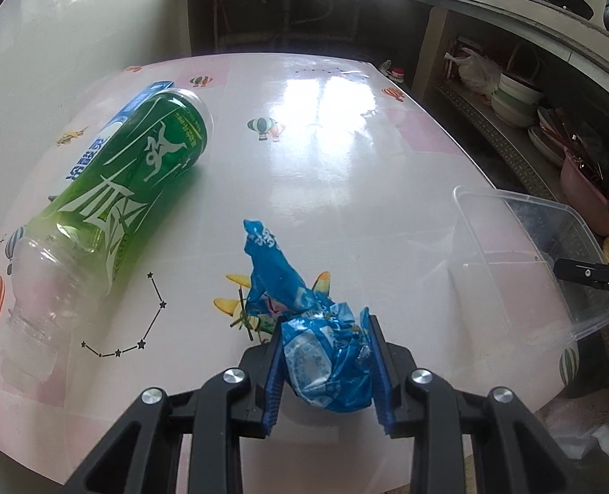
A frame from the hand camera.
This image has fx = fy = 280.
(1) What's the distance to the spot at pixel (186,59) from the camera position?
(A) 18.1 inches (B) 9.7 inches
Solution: A
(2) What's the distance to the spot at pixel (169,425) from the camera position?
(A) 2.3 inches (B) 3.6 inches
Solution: A
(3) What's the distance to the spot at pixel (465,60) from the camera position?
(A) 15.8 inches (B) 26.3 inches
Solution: B
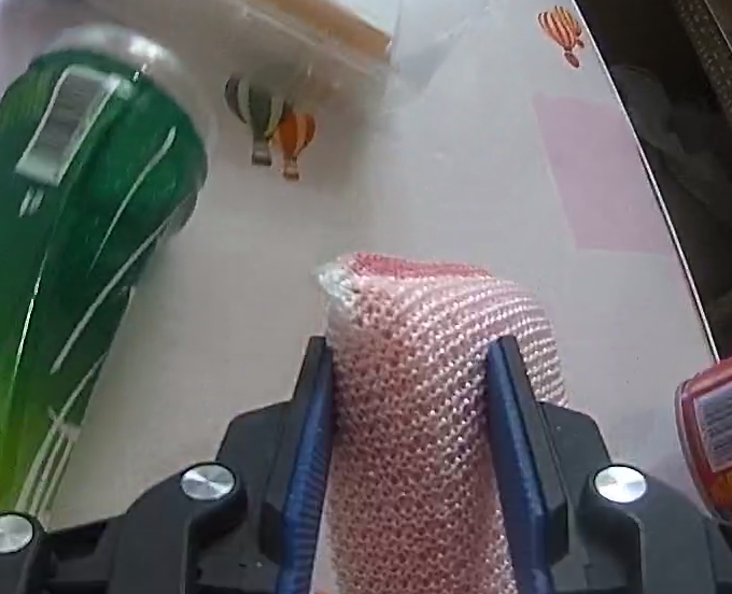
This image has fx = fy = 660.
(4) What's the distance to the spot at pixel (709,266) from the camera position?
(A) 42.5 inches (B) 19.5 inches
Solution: A
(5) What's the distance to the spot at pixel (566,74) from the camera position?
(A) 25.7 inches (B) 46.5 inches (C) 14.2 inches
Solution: C
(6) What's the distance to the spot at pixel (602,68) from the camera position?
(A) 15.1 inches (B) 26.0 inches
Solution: A
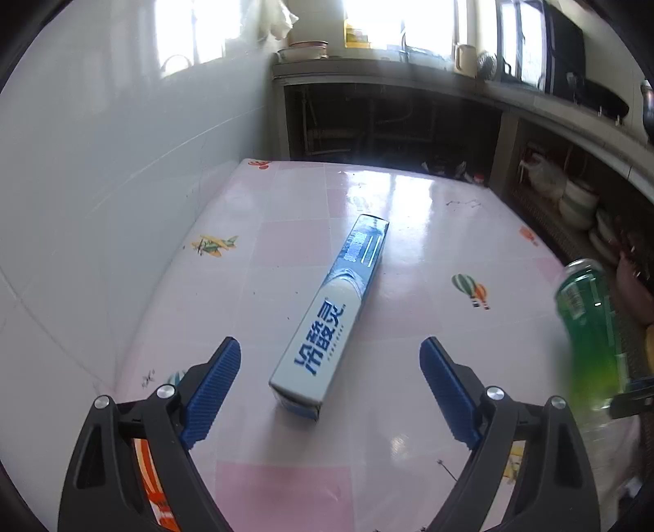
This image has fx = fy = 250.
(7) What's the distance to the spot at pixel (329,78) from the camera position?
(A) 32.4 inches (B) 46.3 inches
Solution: A
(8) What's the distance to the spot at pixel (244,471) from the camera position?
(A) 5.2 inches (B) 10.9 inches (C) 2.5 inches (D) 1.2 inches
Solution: A
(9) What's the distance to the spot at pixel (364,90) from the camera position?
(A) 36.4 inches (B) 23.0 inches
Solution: A
